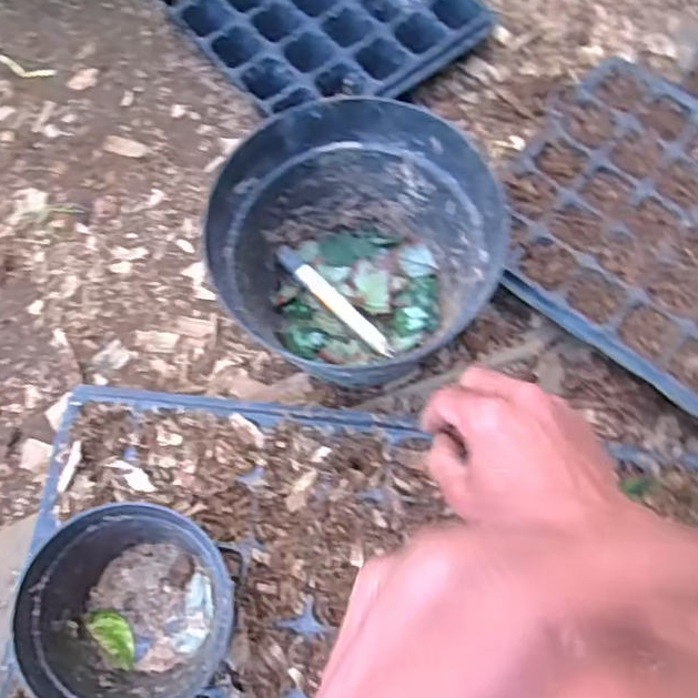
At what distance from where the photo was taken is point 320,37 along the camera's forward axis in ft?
2.356

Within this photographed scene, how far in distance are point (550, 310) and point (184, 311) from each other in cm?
33.6

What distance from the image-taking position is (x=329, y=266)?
0.647 metres

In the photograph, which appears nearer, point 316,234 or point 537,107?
point 316,234

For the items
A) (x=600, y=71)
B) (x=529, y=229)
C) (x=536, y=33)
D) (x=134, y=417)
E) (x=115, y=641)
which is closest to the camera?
(x=115, y=641)

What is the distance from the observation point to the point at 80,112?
74.7cm

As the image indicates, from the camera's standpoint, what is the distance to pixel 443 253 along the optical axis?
2.043ft

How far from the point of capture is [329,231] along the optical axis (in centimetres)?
65.6

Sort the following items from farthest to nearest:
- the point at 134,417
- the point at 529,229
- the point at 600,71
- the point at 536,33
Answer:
the point at 536,33 → the point at 600,71 → the point at 529,229 → the point at 134,417

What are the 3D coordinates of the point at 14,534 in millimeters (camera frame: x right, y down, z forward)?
(-274, 153, 567)

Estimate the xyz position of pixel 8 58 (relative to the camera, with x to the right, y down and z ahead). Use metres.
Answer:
(-0.365, -0.310, 0.759)

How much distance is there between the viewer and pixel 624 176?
0.670 m

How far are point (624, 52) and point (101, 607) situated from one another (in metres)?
0.752

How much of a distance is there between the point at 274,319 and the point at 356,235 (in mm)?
114

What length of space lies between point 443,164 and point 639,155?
235 mm

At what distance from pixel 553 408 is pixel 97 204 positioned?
1.683 feet

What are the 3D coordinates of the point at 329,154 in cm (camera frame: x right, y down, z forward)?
(-1.7, -16.1, 58.9)

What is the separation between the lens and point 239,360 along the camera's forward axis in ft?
2.096

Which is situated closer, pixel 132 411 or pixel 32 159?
pixel 132 411

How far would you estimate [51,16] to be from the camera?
0.785 metres

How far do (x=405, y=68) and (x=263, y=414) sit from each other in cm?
38.5

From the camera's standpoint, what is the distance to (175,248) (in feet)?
2.241

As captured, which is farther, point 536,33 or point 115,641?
point 536,33
